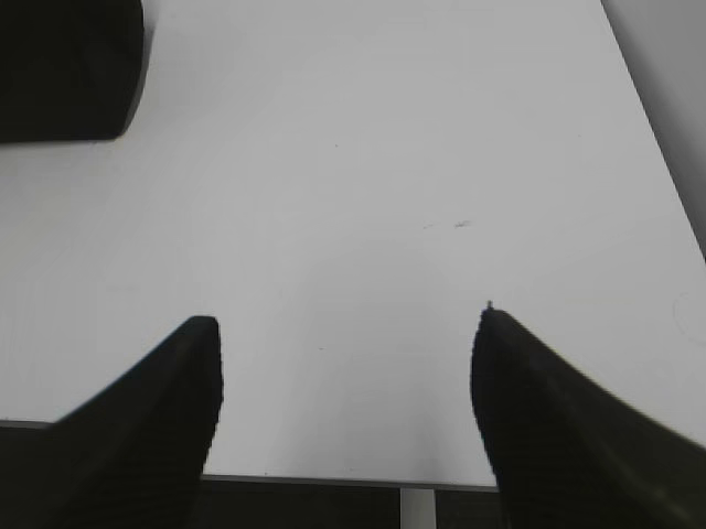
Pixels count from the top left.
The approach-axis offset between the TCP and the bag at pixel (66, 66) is 309 mm.
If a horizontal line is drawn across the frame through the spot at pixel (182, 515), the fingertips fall above it.
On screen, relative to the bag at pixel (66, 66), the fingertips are lower.
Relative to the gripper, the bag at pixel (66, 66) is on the left.
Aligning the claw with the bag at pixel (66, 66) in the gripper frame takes 194 mm to the left and 28 mm up.
